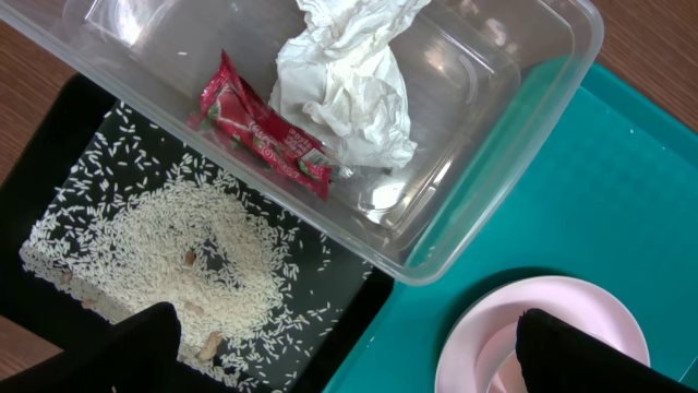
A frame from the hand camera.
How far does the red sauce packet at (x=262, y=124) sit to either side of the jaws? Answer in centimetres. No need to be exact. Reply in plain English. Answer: For the fingers to line up with the red sauce packet at (x=262, y=124), the hand should shift 6 centimetres to the left.
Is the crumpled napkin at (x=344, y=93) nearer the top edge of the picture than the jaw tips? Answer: Yes.
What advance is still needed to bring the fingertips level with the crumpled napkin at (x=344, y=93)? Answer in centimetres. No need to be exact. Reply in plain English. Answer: Looking down the gripper's axis, the fingertips are behind the crumpled napkin at (x=344, y=93) by 19 centimetres.
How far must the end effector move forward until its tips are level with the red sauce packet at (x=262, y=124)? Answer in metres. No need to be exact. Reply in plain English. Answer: Along the gripper's pointing direction, the red sauce packet at (x=262, y=124) lies ahead of the fingertips by 0.18 metres.
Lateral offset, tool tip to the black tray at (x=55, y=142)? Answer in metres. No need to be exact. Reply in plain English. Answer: Taken left-right from the claw, the black tray at (x=55, y=142) is located 0.21 metres to the left.
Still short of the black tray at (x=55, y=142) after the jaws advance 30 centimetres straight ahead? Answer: No
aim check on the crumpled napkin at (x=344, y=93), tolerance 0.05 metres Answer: Yes
